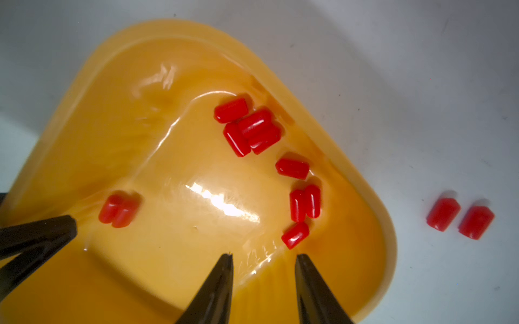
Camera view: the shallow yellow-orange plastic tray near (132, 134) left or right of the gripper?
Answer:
Left.
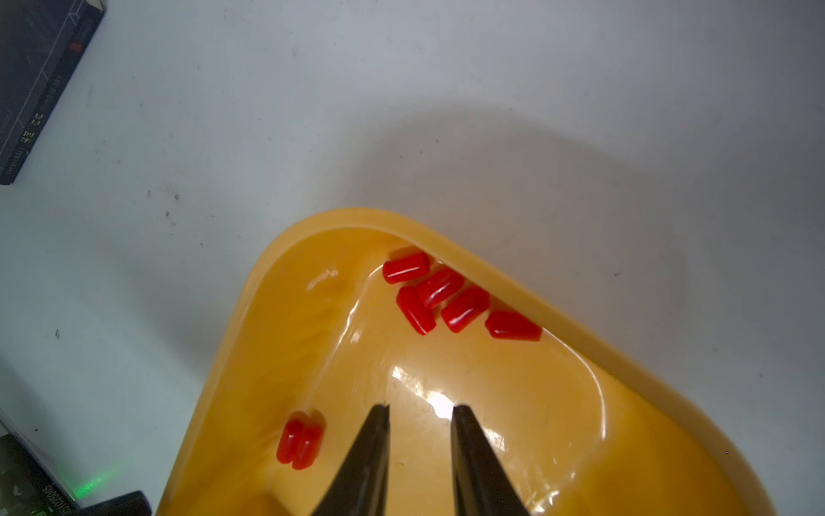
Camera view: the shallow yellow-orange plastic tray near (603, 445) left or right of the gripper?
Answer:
Right.
